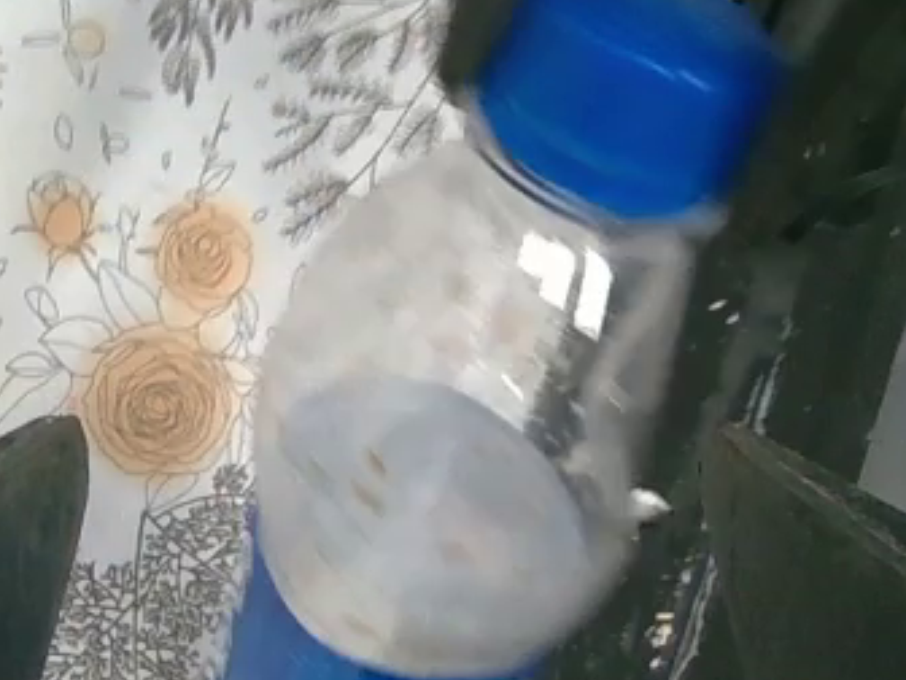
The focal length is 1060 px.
Q1. is it lined up with the blue cap located at (626, 82) within 3.2 cm or not
(yes/no)
A1. No

Q2. I need to line up with the bottle located at (470, 349). How far sideways? Measure in cm. Just the number. Count right as positive.
A2. 0.9

Q3. What's the camera's distance to the bottle located at (470, 349)? Measure in cm. Just the number.
A3. 13.1

